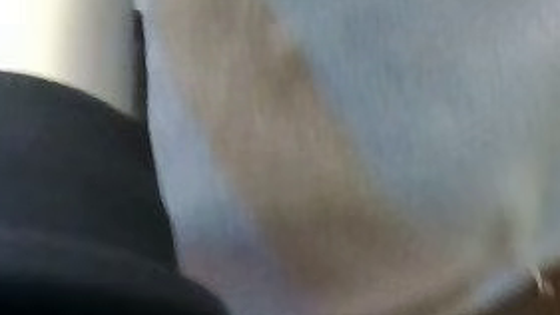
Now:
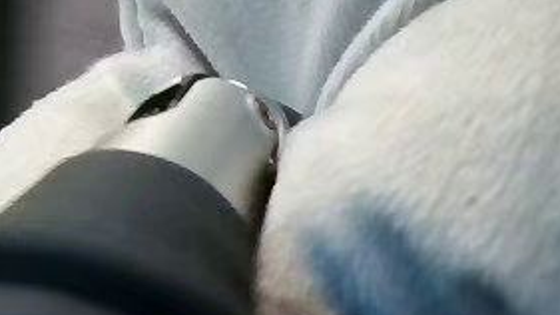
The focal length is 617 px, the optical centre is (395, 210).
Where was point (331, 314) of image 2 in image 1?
moved
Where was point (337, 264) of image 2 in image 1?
moved
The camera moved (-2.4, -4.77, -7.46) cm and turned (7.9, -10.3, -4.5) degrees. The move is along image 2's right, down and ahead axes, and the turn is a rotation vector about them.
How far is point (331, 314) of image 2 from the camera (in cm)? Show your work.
In image 1: it moved, so can't triangulate
Estimated depth ≈ 6.9 cm
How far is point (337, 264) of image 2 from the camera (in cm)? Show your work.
In image 1: it moved, so can't triangulate
Estimated depth ≈ 6.9 cm
